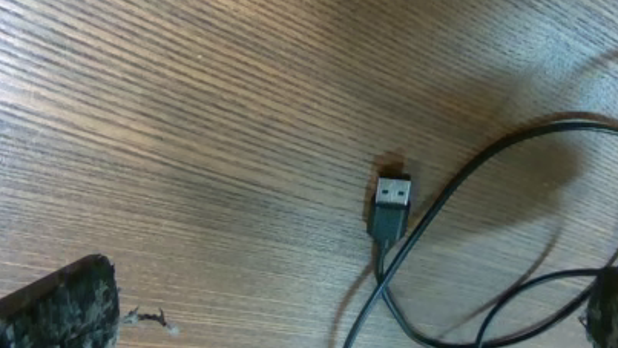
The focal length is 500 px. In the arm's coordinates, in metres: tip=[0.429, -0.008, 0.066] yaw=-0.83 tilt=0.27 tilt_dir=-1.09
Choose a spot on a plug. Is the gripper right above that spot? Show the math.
Plug: at (391, 200)
Going straight down, the gripper lands at: (293, 95)
Offset right in the image ≈ 0.035 m
Offset up in the image ≈ -0.051 m
Image right, in the arm's axes = (cos(yaw), sin(yaw)) = (cos(-0.83), sin(-0.83)) = (0.675, -0.738)
Image up, in the arm's axes = (-sin(yaw), cos(yaw)) = (0.738, 0.675)
Move = offset right · image right + offset up · image up = 0.035 · (0.675, -0.738) + (-0.051) · (0.738, 0.675) = (-0.014, -0.060) m
Goal = tip + move = (0.429, -0.008) + (-0.014, -0.060) = (0.415, -0.068) m
Length of the move = √((-0.014)² + (-0.060)²) = 0.062 m
Lined up (within 0.02 m)? 0.062 ≥ 0.02, so no
